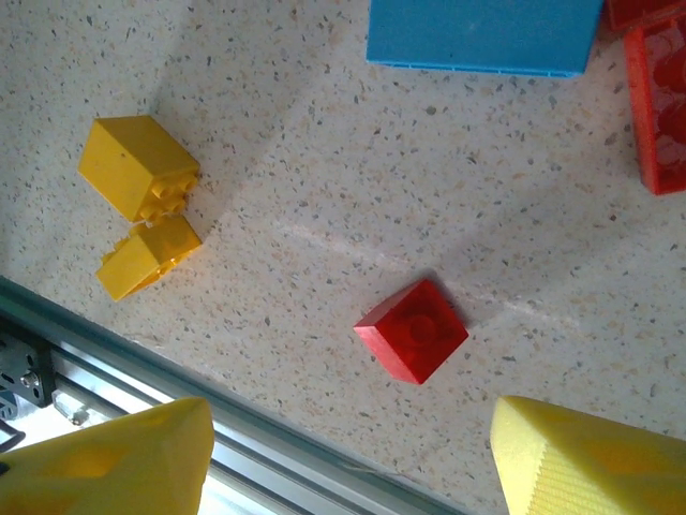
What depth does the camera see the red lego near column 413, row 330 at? That's 17.6 cm.
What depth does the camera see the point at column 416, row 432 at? That's 22.0 cm.
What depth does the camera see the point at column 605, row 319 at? That's 16.3 cm.
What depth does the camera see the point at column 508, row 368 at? That's 18.6 cm.
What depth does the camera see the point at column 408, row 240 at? That's 18.3 cm.
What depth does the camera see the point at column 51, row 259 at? That's 28.8 cm.
